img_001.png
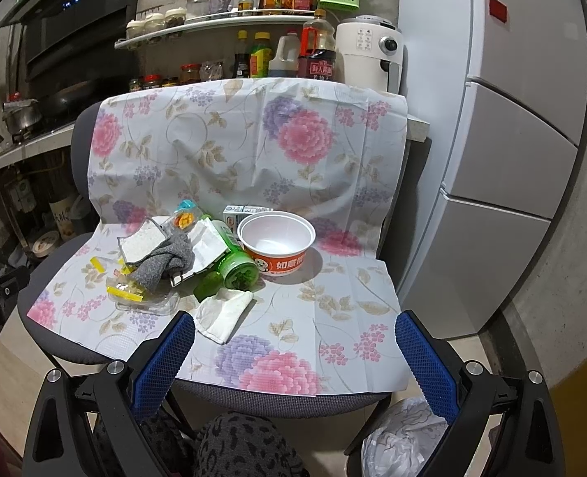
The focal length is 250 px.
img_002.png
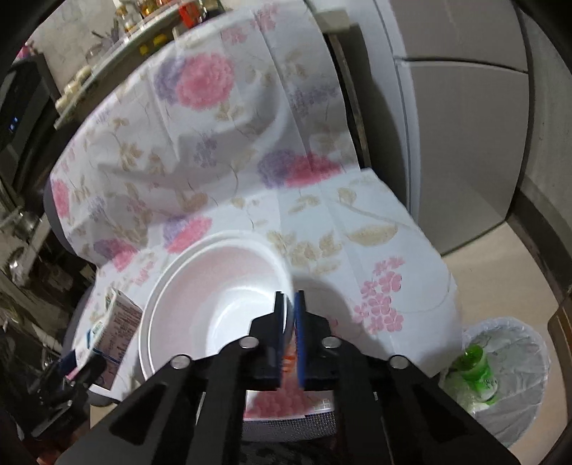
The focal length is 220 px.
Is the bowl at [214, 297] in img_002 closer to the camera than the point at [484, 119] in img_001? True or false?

true

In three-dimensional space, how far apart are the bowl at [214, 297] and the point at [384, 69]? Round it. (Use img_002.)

48 centimeters

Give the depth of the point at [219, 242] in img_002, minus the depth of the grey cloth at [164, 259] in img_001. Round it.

-20 centimeters

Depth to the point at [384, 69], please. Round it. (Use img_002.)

32 centimeters

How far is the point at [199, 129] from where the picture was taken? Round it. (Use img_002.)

33 centimeters

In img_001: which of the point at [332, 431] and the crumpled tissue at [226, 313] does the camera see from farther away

the point at [332, 431]

